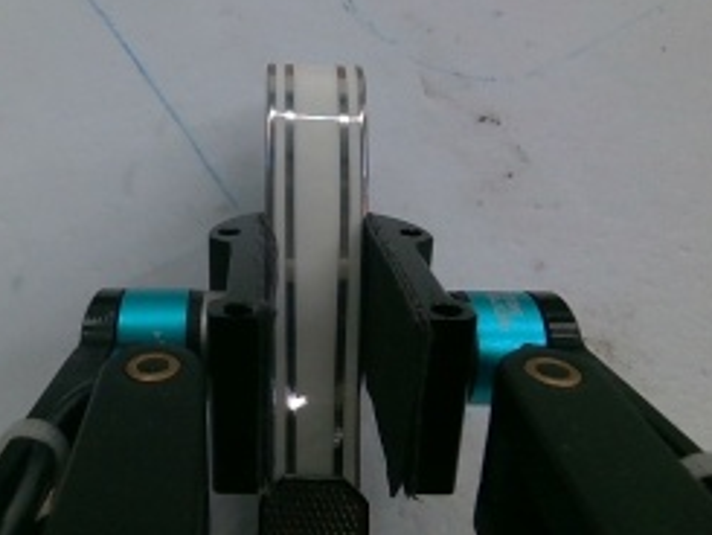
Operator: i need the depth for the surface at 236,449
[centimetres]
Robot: ~7.5cm.
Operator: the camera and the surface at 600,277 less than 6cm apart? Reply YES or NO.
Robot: NO.
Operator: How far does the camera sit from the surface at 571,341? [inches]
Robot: ~3.3in.
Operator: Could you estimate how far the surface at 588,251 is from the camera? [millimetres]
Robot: ~140mm.
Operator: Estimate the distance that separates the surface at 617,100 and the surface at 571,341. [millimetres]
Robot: ~95mm.
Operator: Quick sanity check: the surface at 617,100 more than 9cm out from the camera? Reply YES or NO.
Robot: YES.
